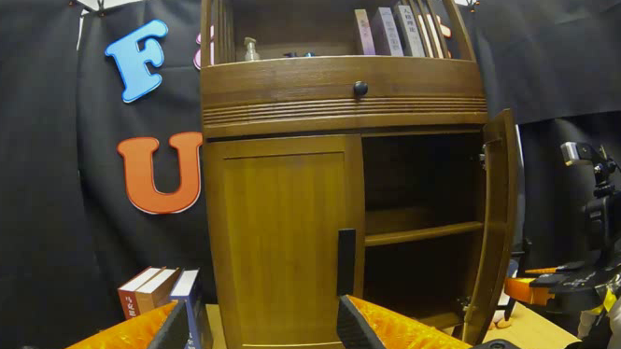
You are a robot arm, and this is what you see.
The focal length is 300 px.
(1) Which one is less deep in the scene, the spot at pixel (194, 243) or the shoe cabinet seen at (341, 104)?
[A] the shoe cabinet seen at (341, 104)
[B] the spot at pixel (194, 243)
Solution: A
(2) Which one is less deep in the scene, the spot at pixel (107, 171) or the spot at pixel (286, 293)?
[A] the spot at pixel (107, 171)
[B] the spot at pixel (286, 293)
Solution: B
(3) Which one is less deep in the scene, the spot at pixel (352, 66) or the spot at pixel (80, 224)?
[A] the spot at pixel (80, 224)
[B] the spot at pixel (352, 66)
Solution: B
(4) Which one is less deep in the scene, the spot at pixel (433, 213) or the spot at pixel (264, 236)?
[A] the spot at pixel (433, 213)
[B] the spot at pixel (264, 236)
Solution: B
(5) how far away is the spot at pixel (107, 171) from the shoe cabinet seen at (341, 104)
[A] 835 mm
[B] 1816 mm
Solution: A
